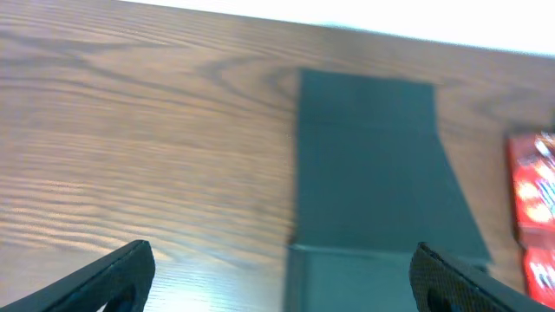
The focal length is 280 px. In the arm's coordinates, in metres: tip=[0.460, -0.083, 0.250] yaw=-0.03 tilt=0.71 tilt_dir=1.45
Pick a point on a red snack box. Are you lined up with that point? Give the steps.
Red snack box: at (531, 146)
Spot straight below the gripper: (261, 235)
Offset right in the picture ≈ 0.344 m
Offset up in the picture ≈ 0.114 m
Picture right, in the arm's axes = (cos(yaw), sin(yaw)) = (cos(-0.03), sin(-0.03)) = (1.000, -0.030)
Picture up, in the arm's axes = (-sin(yaw), cos(yaw)) = (0.030, 1.000)
Move = offset right * picture right + offset up * picture up = 0.344 * (1.000, -0.030) + 0.114 * (0.030, 1.000) = (0.347, 0.104) m
New position = tip + move = (0.460, -0.083) + (0.347, 0.104) = (0.807, 0.021) m
Length of the move = sqrt(0.347^2 + 0.104^2) = 0.362 m
Lined up (within 0.02 m)? 0.362 >= 0.02, so no
